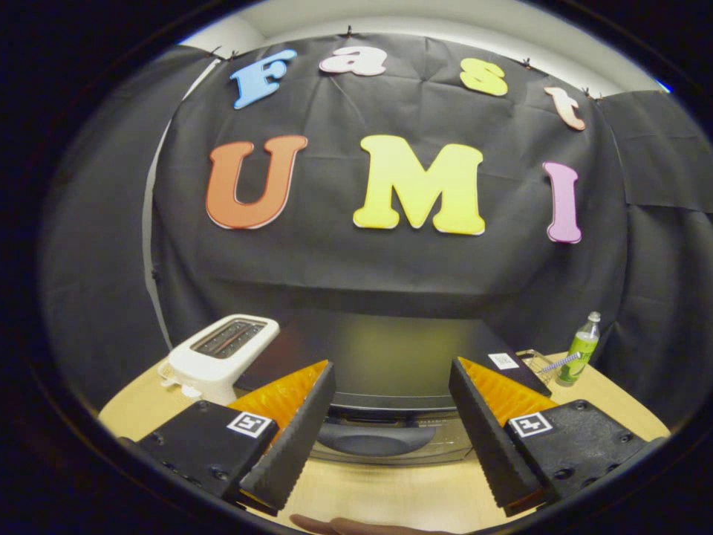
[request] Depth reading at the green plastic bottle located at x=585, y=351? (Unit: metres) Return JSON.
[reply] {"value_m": 0.288}
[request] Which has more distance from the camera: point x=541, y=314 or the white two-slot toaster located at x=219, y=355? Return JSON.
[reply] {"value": "point x=541, y=314"}
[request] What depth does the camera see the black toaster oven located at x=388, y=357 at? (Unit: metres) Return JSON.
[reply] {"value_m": 0.255}
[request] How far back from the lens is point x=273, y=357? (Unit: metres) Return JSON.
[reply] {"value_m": 0.246}
